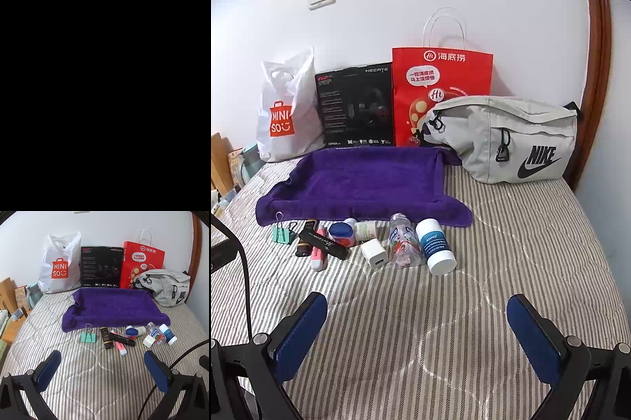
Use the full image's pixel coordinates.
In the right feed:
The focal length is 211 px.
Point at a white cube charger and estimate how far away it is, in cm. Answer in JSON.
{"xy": [374, 256], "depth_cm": 26.9}
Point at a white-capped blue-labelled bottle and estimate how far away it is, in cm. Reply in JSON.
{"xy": [435, 247], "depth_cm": 26.5}
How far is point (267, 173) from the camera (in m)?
0.487
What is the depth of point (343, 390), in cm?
17.1
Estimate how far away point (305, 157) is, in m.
0.449
